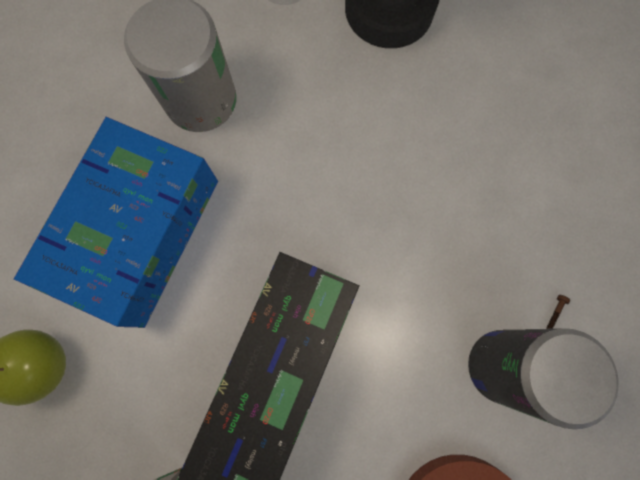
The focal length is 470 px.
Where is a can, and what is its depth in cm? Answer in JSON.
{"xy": [182, 62], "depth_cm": 37.2}
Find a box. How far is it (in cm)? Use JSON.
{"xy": [120, 226], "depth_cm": 39.1}
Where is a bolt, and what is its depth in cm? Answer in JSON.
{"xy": [558, 310], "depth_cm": 43.8}
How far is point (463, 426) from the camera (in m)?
0.42
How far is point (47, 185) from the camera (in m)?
0.47
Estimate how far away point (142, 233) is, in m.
0.39
